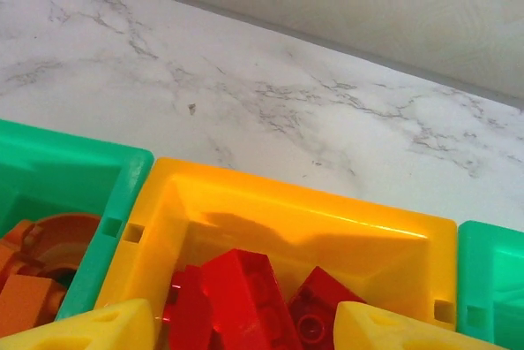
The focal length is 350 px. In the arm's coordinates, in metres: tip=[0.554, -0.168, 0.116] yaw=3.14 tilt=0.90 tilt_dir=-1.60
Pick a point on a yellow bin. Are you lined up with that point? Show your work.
Yellow bin: pixel (312, 221)
Spot straight below the gripper: (240, 328)
Error right in the image ≈ 0.028 m
Error up in the image ≈ 0.041 m
Image right, in the arm's axes = (cos(yaw), sin(yaw)) = (cos(3.14), sin(3.14)) = (-1.000, 0.002)
Image up, in the arm's axes = (-sin(yaw), cos(yaw)) = (-0.002, -1.000)
Move = error right · image right + error up · image up = 0.028 · (-1.000, 0.002) + 0.041 · (-0.002, -1.000) = (-0.028, -0.041) m
Goal = tip + move = (0.554, -0.168) + (-0.028, -0.041) = (0.526, -0.209) m
Length of the move = √((-0.028)² + (-0.041)²) = 0.050 m
Lined up (within 0.02 m)? 0.050 ≥ 0.02, so no
